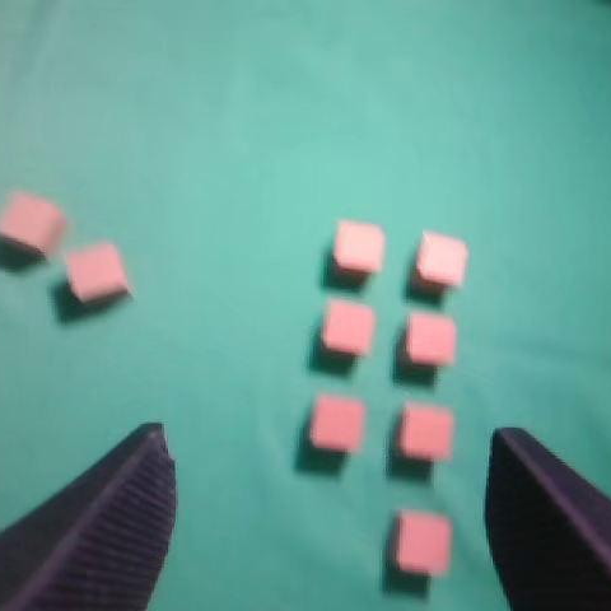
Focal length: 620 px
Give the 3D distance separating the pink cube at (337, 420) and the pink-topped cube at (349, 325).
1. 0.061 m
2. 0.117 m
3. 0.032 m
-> 1
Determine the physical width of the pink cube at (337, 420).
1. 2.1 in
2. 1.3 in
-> 2
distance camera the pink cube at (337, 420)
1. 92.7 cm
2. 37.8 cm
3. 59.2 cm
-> 2
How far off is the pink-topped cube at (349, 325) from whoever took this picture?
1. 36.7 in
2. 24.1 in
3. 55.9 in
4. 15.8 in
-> 4
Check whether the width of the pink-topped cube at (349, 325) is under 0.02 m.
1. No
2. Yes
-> 1
